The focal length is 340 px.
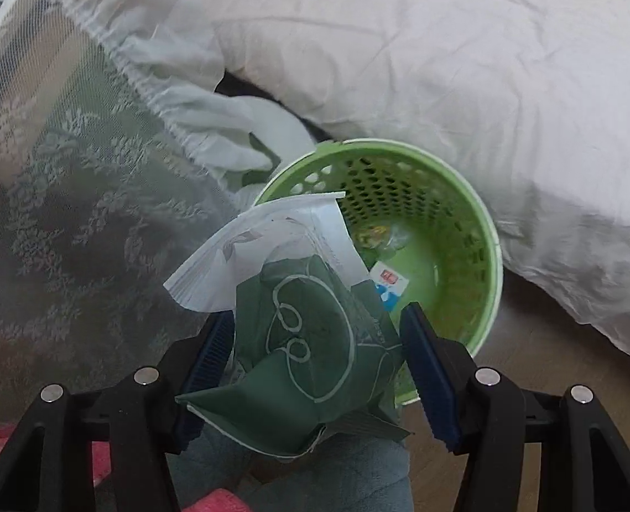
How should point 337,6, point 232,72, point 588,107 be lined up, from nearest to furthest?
1. point 588,107
2. point 337,6
3. point 232,72

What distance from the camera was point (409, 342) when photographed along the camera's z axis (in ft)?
0.334

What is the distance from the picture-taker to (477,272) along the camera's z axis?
0.327m

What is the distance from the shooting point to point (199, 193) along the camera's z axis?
1.141ft

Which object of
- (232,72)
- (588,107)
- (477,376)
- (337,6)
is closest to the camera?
(477,376)

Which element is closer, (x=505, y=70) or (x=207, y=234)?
(x=505, y=70)

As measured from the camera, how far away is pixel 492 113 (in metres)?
0.308

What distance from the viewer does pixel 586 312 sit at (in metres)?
0.394

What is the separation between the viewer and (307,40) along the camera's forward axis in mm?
397

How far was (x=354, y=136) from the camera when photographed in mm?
415

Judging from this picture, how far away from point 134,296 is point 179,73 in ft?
0.954

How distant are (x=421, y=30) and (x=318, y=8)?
154 millimetres

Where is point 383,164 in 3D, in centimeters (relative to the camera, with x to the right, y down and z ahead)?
(7.3, -9.6, 34.7)

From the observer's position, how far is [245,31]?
43.7 centimetres

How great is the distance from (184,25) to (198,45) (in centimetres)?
2.1

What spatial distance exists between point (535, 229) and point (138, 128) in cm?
41.7

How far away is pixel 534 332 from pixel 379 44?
70.9 centimetres

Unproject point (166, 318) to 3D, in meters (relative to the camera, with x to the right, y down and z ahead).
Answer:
(-0.223, 0.098, 0.477)

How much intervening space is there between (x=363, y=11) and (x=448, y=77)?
15.7 cm

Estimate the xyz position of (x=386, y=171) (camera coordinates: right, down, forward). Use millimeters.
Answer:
(81, -94, 371)

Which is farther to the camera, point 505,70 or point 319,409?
point 505,70

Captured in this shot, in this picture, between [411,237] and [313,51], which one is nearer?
[313,51]

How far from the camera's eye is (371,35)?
361 mm
